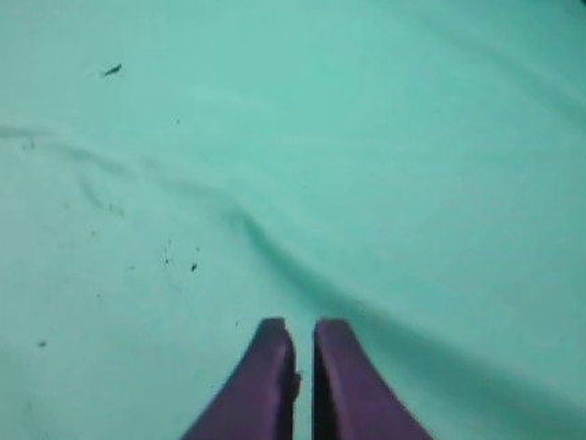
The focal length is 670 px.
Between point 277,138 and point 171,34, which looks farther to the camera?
point 171,34

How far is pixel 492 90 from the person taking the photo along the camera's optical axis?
42.2 cm

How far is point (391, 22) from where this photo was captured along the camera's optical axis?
496 mm

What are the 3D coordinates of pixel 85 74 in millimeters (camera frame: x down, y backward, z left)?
(-99, -452, 141)

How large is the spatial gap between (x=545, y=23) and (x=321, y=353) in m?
0.46

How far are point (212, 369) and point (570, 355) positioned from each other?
14.5 cm

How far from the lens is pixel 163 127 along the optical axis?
404mm

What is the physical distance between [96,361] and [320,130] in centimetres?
18.6

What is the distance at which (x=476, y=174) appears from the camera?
0.36 metres

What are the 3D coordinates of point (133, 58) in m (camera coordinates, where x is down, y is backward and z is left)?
(-0.114, -0.468, 0.113)

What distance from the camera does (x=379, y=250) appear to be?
0.32m

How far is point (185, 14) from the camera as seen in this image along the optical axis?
0.52 m

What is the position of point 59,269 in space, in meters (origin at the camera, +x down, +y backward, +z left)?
(0.023, -0.322, 0.110)

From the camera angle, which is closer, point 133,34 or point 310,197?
point 310,197

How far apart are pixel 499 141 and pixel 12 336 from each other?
0.890 feet

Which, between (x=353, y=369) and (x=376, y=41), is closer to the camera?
(x=353, y=369)

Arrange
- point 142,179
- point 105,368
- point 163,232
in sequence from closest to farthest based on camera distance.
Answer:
point 105,368 < point 163,232 < point 142,179

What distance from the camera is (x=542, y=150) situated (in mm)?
374

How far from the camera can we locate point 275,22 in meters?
0.50

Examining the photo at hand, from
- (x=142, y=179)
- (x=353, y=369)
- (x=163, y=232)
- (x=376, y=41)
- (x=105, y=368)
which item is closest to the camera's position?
(x=353, y=369)

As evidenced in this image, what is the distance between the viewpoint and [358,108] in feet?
1.36

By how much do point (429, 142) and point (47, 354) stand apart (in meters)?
0.23
